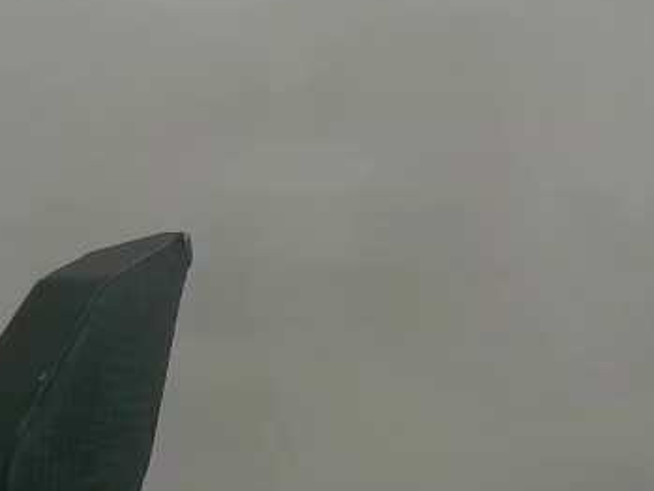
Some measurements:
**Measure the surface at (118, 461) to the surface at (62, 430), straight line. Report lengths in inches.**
0.5 in

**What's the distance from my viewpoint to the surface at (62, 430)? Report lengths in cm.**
6.6 cm

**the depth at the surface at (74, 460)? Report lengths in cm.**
6.7 cm

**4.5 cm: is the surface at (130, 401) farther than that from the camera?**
Yes

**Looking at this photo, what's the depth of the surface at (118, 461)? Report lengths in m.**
0.077 m

